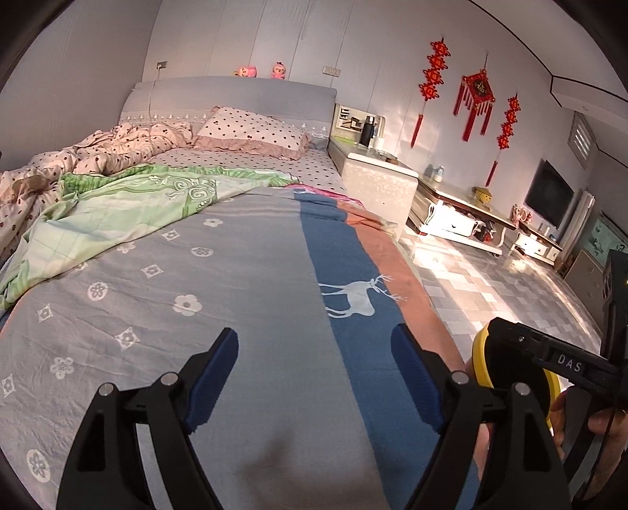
From the viewpoint of this photo, point (348, 206) is 70.5 cm away.
From the viewpoint of this photo, point (439, 100) is 181.7 cm away.
From the viewpoint of this photo, point (432, 450) is 20.3 cm away.
From the viewpoint of this photo, point (311, 471) is 18.1 cm away.
From the viewpoint of this photo, point (455, 165) is 227.2 cm away.
